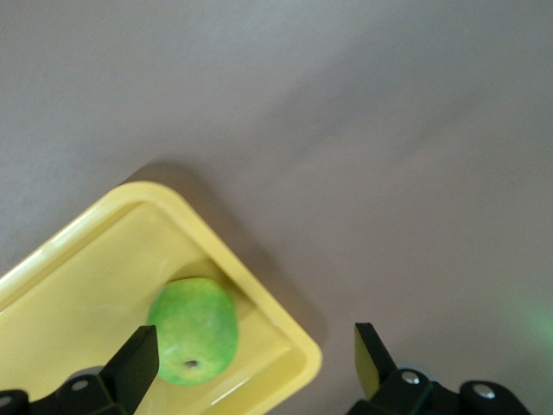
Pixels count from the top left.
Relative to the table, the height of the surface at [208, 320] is 0.062 m.
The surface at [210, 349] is 0.072 m above the table.
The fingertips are 0.144 m off the table.
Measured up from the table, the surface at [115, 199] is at 0.035 m.
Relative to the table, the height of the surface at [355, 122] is 0.000 m.
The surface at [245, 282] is 0.033 m above the table.
